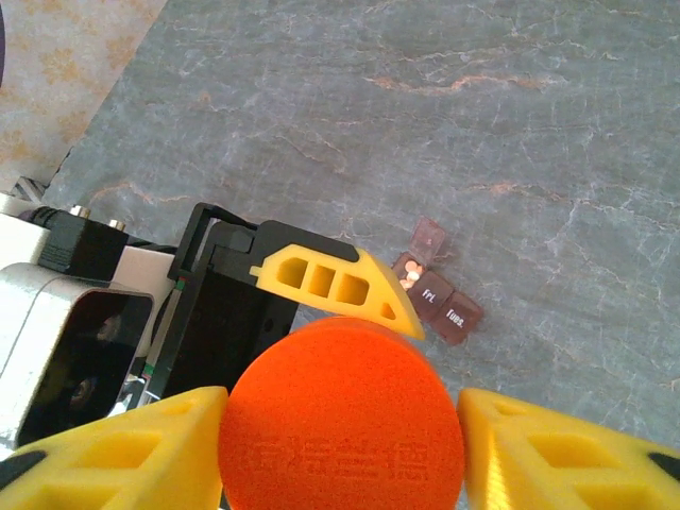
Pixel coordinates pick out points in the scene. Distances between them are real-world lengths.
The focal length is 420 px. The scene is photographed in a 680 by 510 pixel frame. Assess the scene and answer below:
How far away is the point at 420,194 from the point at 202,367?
278 millimetres

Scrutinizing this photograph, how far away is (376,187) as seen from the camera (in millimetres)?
410

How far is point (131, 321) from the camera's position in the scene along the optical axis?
125mm

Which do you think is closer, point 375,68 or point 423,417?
point 423,417

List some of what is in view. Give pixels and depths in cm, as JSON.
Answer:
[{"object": "cap", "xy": [340, 420], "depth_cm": 8.0}, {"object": "grey table", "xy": [510, 128], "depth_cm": 37.1}]

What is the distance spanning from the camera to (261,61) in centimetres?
49.8

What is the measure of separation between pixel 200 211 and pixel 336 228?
0.254 metres

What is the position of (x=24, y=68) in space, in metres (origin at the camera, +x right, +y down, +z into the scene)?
(-0.446, -0.256, 0.575)

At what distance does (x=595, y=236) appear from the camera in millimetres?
330

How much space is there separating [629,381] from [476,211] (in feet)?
0.571

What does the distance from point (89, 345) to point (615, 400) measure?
0.344 metres

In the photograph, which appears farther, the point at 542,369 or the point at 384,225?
the point at 384,225

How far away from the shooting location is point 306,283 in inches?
5.93

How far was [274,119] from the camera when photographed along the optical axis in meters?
0.475

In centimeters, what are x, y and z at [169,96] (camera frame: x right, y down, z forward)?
(-23.3, -20.7, 55.0)

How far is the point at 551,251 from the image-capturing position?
340mm

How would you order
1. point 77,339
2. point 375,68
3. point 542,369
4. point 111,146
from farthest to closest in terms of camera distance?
point 111,146
point 375,68
point 542,369
point 77,339

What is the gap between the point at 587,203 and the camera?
33.6cm
